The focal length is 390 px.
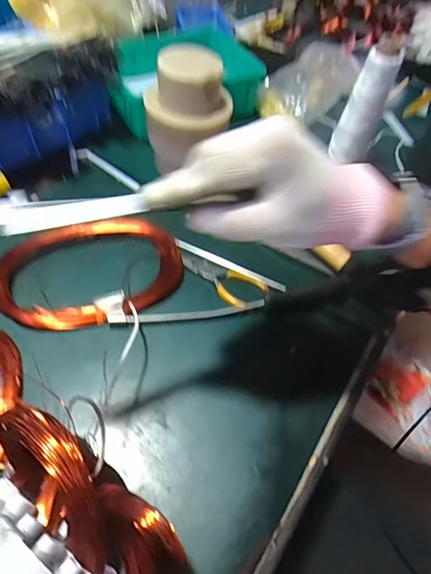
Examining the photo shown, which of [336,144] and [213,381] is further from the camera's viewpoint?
[336,144]

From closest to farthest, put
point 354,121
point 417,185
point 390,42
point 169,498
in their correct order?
1. point 417,185
2. point 169,498
3. point 390,42
4. point 354,121

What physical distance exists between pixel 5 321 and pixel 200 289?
219 millimetres

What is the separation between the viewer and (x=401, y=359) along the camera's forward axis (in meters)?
1.094

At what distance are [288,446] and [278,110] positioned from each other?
55.0cm

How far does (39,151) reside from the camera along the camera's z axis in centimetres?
57.1

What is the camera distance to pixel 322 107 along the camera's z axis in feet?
2.348

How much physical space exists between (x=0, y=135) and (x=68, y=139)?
10.8 centimetres

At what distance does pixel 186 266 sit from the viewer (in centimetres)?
48.6

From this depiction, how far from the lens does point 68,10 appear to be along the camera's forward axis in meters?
0.672

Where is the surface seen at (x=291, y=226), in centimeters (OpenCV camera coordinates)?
(4.8, -3.8, 24.7)

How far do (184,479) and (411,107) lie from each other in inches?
34.65

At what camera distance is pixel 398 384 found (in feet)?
3.251

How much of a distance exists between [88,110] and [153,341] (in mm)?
395

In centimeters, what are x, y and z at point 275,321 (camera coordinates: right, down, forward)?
(6.9, 3.9, 44.9)

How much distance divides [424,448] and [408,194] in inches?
33.73

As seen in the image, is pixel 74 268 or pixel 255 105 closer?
pixel 74 268

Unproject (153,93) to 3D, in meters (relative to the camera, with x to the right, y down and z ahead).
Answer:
(-0.077, -0.244, 0.494)

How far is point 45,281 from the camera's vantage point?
0.453 metres

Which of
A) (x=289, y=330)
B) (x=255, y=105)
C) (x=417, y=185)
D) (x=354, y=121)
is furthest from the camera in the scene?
(x=255, y=105)

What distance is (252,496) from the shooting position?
1.134ft

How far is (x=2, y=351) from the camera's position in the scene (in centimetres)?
38.9

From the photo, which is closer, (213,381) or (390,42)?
(213,381)
